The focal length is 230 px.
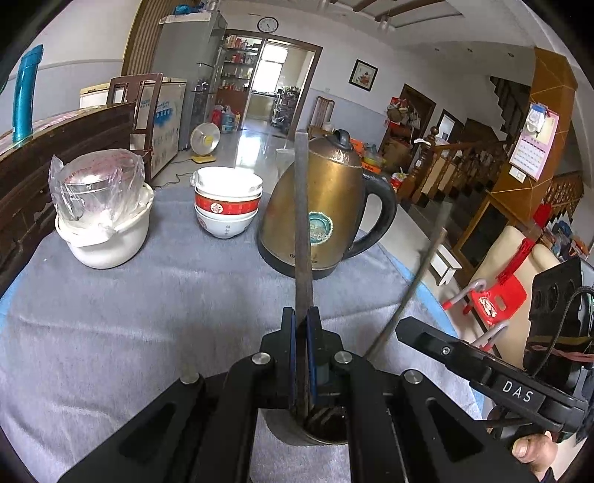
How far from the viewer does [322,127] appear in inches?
148.81

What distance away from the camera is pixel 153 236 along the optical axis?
0.349m

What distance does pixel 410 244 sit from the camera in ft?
6.591

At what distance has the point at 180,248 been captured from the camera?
35.0 cm

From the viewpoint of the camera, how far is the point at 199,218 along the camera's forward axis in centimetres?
36.0

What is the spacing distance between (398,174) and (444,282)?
190.2cm

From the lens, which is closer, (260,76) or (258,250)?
(258,250)

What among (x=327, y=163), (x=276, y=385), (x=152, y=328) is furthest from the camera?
(x=327, y=163)

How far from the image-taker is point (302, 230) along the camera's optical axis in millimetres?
113

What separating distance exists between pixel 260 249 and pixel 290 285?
8.3 centimetres

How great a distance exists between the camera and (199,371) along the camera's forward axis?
0.215 metres

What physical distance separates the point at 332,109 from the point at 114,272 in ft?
14.579

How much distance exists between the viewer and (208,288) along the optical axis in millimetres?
307

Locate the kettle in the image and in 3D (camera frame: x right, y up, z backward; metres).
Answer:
(323, 208), at (0.039, 0.062, -0.310)

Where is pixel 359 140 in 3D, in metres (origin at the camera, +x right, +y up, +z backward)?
(1.295, 2.274, -4.075)

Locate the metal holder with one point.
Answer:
(297,433)

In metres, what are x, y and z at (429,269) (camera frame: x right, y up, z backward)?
(1.160, -0.140, -1.732)

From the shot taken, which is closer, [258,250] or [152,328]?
[152,328]

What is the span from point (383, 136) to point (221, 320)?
16.179 ft

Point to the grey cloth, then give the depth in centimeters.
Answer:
[149, 316], 24.2 centimeters
